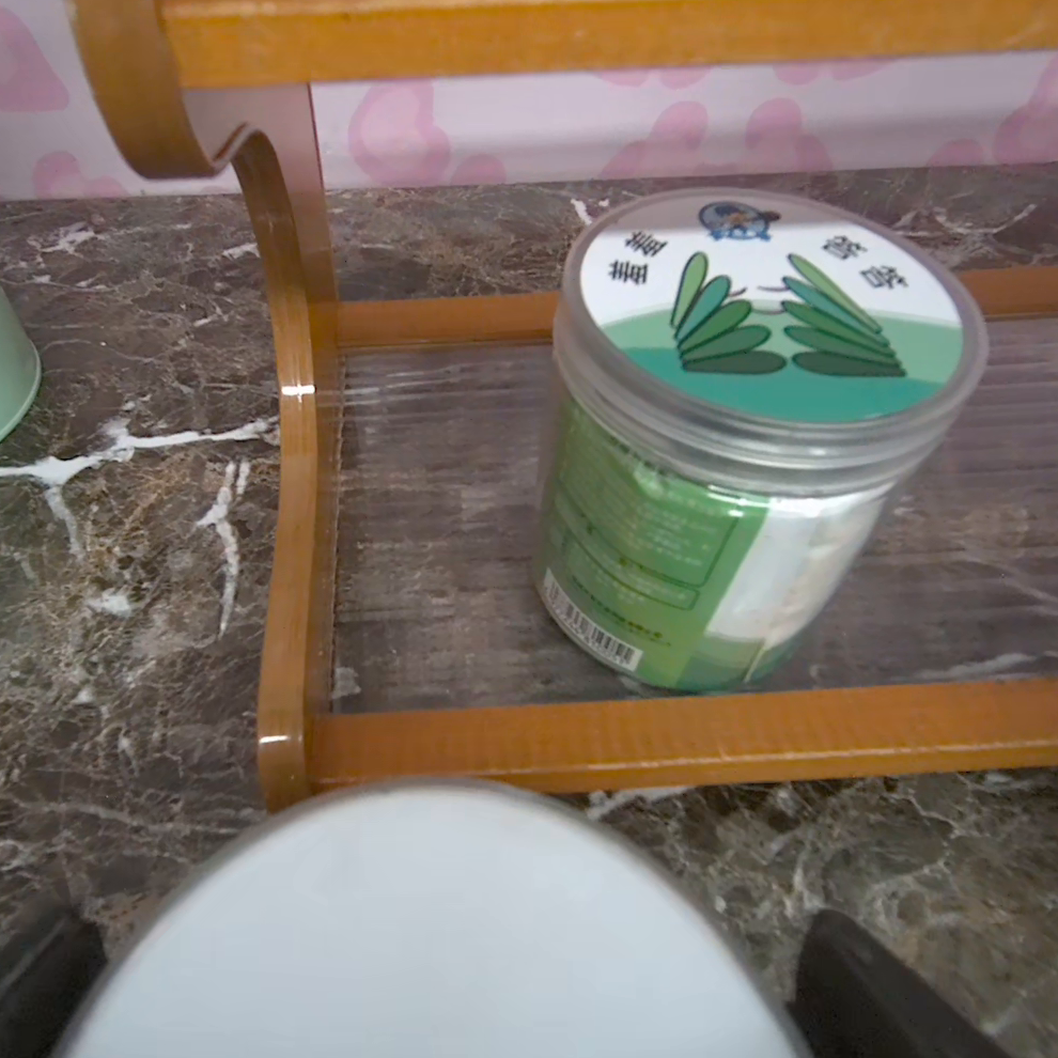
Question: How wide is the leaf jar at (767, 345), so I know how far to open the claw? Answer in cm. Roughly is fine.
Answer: 8 centimetres.

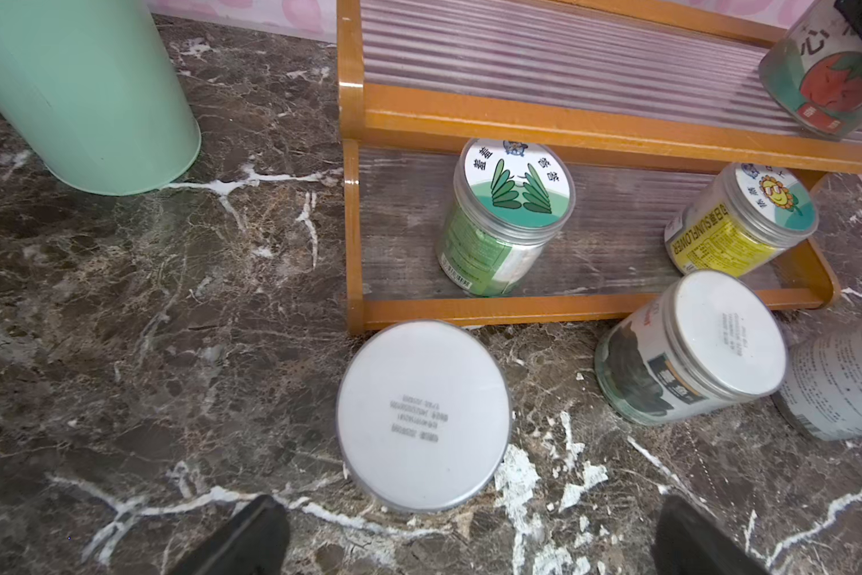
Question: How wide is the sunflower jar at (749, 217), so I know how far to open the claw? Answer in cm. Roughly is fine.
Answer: 8 centimetres.

